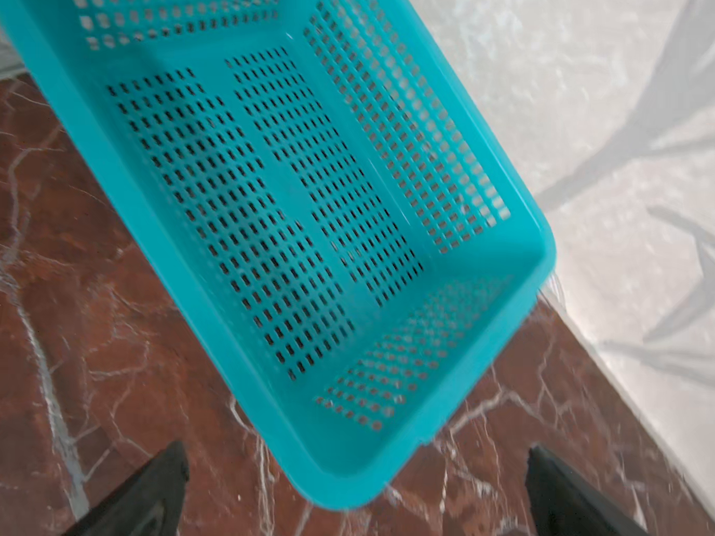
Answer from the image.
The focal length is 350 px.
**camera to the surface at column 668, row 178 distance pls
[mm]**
327

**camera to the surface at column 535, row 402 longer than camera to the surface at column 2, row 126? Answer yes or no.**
yes

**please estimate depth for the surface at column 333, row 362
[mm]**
280

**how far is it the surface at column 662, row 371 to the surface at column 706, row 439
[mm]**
111

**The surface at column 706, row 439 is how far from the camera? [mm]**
451

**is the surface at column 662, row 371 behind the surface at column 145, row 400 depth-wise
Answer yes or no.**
yes

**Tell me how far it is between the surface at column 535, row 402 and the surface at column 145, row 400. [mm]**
364

